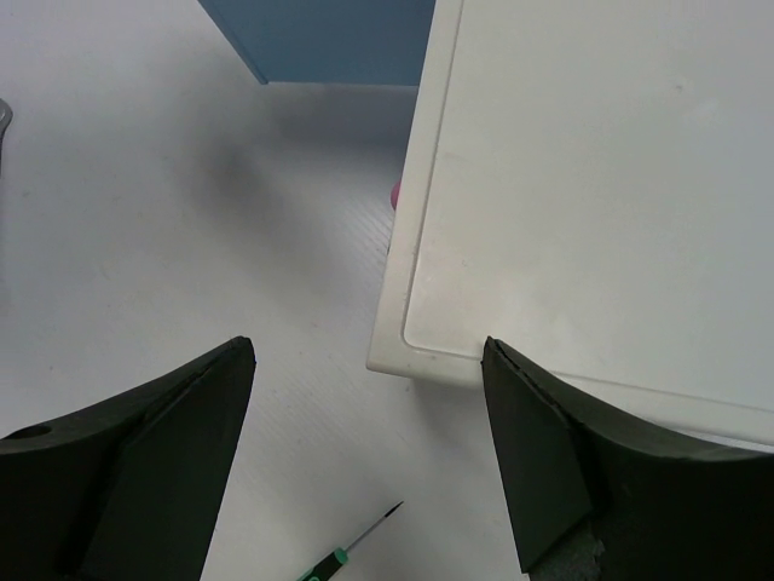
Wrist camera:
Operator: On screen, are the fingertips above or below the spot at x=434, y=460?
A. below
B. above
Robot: B
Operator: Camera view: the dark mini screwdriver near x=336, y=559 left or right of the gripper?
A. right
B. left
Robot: B
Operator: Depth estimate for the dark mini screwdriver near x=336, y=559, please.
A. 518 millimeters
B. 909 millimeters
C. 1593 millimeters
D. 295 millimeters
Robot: D
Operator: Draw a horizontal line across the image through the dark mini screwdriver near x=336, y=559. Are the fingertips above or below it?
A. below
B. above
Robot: B
